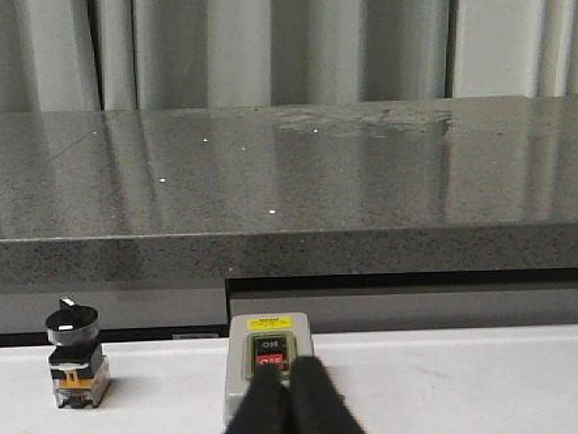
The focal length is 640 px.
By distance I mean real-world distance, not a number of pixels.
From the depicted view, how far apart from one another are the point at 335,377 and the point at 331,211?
0.147m

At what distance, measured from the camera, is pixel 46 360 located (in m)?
0.516

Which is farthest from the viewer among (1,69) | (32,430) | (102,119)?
(1,69)

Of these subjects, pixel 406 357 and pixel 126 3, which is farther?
pixel 126 3

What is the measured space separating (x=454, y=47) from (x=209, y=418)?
0.875 metres

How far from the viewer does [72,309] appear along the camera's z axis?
44.5 centimetres

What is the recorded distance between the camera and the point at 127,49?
1055mm

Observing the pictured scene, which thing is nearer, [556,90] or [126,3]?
[126,3]

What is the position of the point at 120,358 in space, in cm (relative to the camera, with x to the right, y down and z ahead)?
(-13.6, 11.4, 51.7)

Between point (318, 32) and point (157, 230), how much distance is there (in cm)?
70.7

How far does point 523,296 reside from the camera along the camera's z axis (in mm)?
546

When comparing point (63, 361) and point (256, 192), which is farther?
point (256, 192)

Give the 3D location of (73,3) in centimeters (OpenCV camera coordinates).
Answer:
(-33.8, -33.5, 102.4)

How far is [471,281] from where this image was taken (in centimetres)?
55.1

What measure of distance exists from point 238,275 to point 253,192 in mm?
124

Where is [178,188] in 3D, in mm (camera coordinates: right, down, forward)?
(-110, -28, 640)

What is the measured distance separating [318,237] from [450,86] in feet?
2.386

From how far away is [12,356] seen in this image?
1.718ft

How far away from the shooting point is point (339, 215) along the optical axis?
0.551 m

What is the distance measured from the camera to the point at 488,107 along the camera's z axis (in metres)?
1.028

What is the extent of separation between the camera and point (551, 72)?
1112 millimetres

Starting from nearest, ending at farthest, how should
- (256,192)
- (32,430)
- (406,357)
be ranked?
1. (32,430)
2. (406,357)
3. (256,192)

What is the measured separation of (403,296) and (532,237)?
0.113 meters
